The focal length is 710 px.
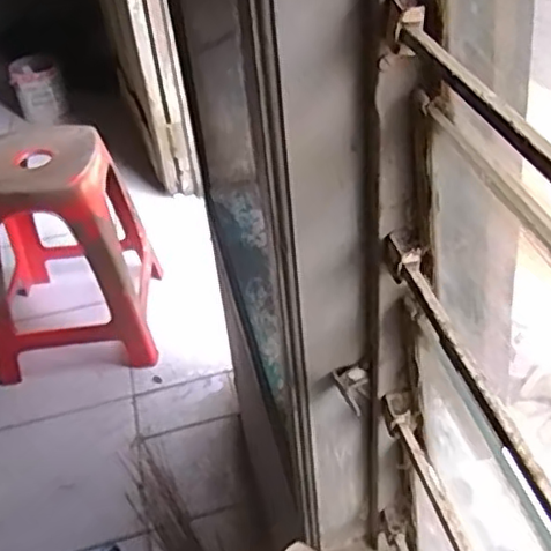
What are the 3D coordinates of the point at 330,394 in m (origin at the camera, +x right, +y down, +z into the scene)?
(0.040, 0.083, 0.505)

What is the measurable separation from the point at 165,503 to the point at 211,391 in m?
0.258

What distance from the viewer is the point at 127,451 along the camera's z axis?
4.567ft

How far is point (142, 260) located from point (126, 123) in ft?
3.084

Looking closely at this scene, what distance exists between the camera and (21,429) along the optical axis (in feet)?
4.817

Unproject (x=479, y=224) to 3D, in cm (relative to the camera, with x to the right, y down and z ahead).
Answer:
(9.7, -2.4, 33.1)

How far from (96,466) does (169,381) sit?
22.1cm

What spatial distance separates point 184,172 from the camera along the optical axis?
1.926 metres

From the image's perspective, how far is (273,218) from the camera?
425 millimetres

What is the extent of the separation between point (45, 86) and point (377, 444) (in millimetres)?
2016

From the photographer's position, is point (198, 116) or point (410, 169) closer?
point (410, 169)

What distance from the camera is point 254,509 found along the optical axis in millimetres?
1272

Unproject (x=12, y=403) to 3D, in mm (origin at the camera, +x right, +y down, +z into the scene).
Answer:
(-530, 256, 1517)

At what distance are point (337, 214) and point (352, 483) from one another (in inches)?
10.46

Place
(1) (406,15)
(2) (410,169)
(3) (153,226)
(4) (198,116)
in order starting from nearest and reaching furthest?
(1) (406,15) < (2) (410,169) < (4) (198,116) < (3) (153,226)

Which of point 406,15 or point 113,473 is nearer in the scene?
point 406,15

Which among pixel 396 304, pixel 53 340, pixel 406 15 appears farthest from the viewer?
pixel 53 340

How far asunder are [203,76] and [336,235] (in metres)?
0.632

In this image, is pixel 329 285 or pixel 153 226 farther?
pixel 153 226

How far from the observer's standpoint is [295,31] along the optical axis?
34.4 cm

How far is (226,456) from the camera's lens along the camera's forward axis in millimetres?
1369

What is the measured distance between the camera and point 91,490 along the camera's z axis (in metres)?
1.349

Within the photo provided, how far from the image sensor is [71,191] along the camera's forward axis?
4.453 feet
